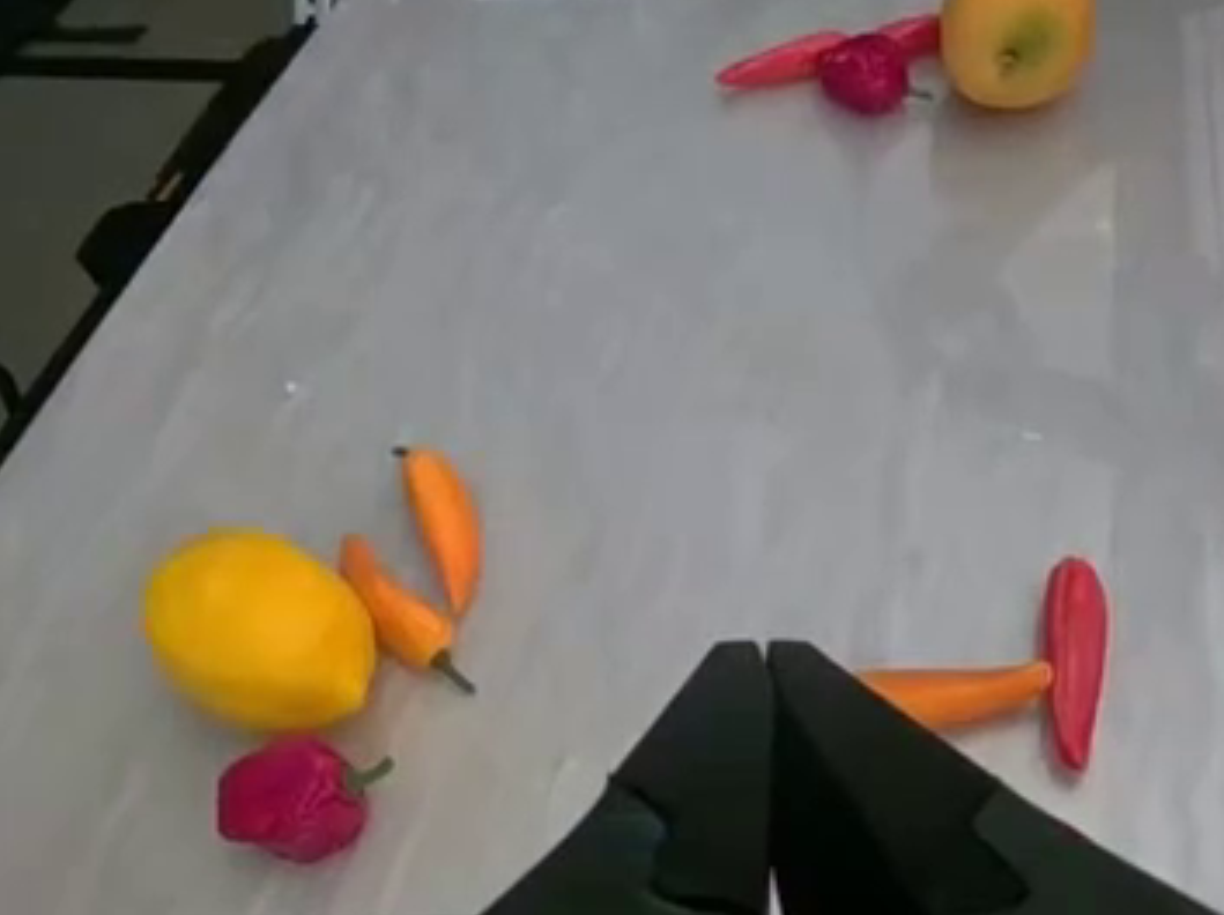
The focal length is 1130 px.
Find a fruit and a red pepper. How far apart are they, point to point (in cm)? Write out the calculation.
Fruit: at (1017, 1), depth ≈ 39.5 cm
Red pepper: at (1073, 590), depth ≈ 29.3 cm
Difference across the image ≈ 20.0 cm
Depth difference = 39.5 − 29.3 = 10.2 cm
Total distance = √(difference across the image² + depth difference²) = √(20.0² + 10.2²) = 22.5 cm
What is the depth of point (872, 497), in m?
0.331
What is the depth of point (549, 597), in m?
0.324
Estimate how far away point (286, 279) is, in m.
0.424
